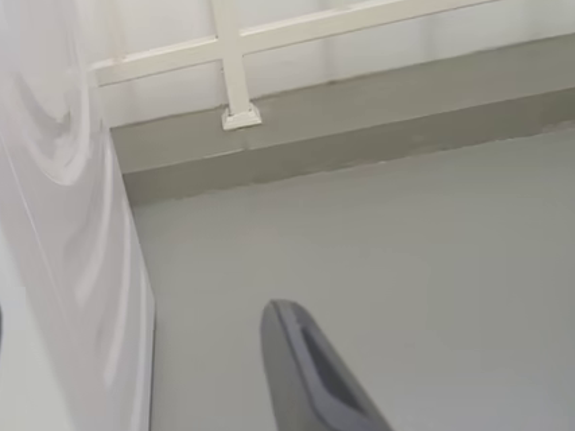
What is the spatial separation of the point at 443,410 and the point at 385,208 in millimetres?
460

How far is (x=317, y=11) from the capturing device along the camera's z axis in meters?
1.37

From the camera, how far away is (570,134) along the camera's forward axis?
1304 mm

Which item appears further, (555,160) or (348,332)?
(555,160)

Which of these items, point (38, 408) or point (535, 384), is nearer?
point (38, 408)

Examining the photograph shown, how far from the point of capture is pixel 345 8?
1.34 meters

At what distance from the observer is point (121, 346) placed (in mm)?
664

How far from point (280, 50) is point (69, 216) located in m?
0.96

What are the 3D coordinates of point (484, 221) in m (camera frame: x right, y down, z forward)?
(0.277, 0.011, 1.079)

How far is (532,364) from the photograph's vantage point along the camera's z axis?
0.81 metres

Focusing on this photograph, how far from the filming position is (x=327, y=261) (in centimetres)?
103.4

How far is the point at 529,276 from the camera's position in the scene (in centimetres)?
94.7

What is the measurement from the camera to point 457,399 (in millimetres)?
764

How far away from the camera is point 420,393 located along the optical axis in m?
0.78

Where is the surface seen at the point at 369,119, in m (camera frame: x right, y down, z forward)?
(0.137, -0.174, 1.297)

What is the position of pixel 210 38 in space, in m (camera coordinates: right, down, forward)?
(-0.155, -0.348, 1.324)

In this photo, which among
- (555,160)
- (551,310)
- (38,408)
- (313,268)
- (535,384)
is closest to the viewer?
(38,408)

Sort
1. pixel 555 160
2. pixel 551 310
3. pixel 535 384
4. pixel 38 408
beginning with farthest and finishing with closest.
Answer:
pixel 555 160 > pixel 551 310 > pixel 535 384 > pixel 38 408

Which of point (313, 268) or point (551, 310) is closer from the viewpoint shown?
point (551, 310)

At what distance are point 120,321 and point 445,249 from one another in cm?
52.7

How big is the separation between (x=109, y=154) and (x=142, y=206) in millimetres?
497

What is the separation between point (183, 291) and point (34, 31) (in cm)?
54.3

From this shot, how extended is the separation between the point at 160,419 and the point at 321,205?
1.779ft
